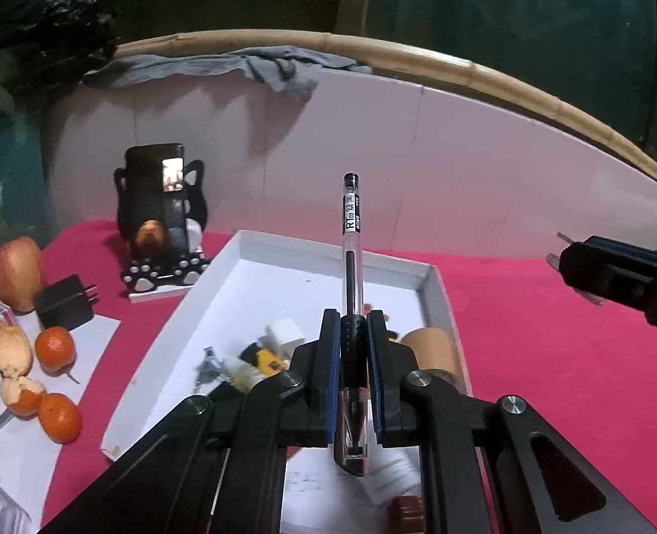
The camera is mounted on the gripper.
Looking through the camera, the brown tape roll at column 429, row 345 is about 0.245 m away.
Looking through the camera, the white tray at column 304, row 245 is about 0.379 m away.
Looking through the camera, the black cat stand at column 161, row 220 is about 0.312 m away.
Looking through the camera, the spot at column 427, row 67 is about 0.353 m away.
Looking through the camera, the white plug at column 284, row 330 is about 0.271 m away.
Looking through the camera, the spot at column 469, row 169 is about 0.408 m away.
